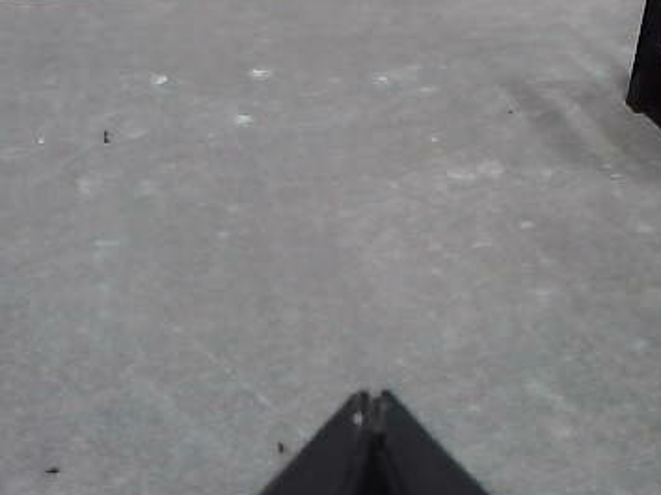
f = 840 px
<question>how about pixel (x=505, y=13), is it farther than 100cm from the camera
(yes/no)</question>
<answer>No.</answer>
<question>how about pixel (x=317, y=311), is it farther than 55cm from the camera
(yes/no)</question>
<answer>No.</answer>
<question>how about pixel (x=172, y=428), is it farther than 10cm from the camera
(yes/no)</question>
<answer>Yes.</answer>
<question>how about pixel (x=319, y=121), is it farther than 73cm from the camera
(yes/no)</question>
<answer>No.</answer>
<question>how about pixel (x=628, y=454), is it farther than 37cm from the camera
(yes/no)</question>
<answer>No.</answer>
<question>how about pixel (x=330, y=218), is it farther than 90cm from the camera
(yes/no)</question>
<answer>No.</answer>
